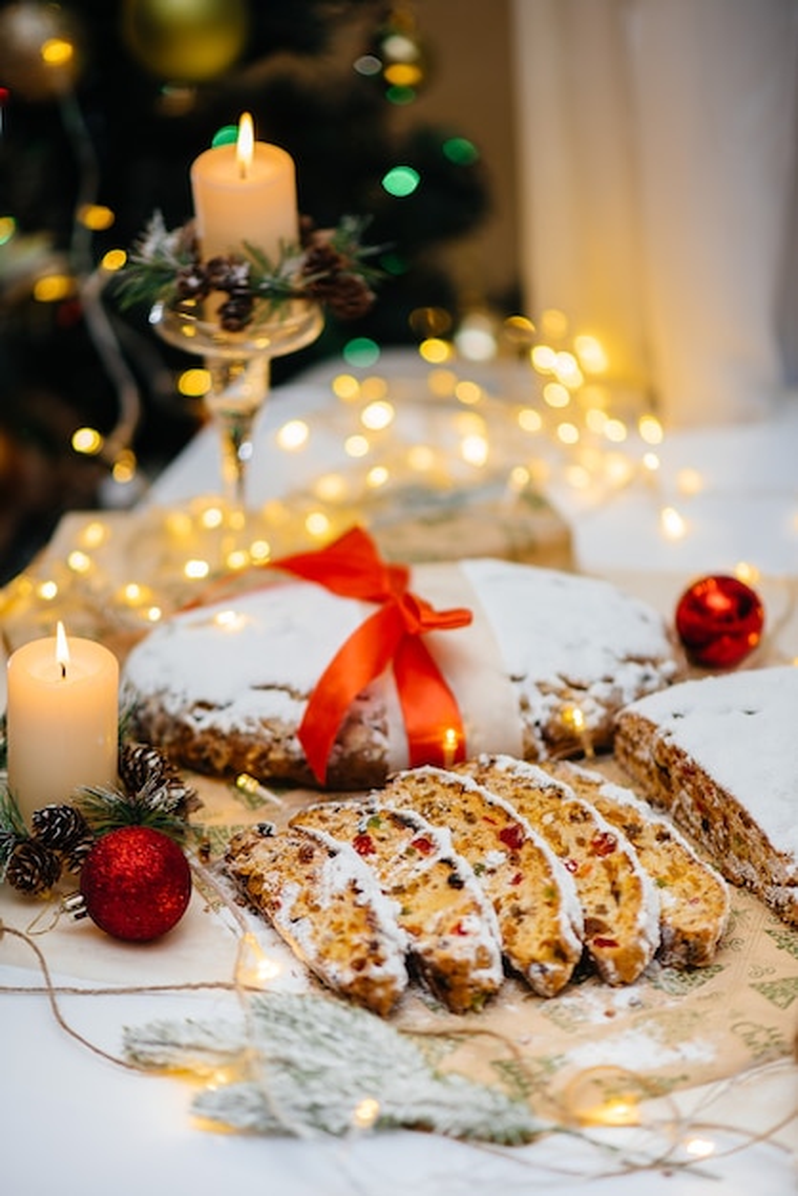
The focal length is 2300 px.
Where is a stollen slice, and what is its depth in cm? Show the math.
Pixel: (587, 864)
Edges: (503, 755), (650, 961)
Span in the image = sqrt((650 - 503)^2 + (961 - 755)^2) = 253 px
Physical span: about 12.0 cm
Depth = focal length * physical span / span in the image = 2300 * 12.0 / 253 = 109.1 cm
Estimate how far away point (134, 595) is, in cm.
135.4
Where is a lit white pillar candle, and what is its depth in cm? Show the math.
Pixel: (245, 197)
Edges: (241, 117), (241, 251)
Span in the image = 251 - 117 = 134 px
Physical span: about 7.4 cm
Depth = focal length * physical span / span in the image = 2300 * 7.4 / 134 = 127.0 cm
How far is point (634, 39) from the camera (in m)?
1.576
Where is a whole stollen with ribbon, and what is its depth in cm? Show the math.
Pixel: (394, 665)
Edges: (123, 688), (672, 646)
Span in the image = sqrt((672 - 123)^2 + (688 - 646)^2) = 551 px
Physical span: about 29.4 cm
Depth = focal length * physical span / span in the image = 2300 * 29.4 / 551 = 122.7 cm
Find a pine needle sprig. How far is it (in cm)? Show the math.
Pixel: (327, 1076)
Edges: (125, 1038), (545, 1126)
Span in the image = sqrt((545 - 125)^2 + (1126 - 1038)^2) = 429 px
Physical span: about 18.6 cm
Depth = focal length * physical span / span in the image = 2300 * 18.6 / 429 = 99.7 cm
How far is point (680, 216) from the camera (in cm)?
160.8
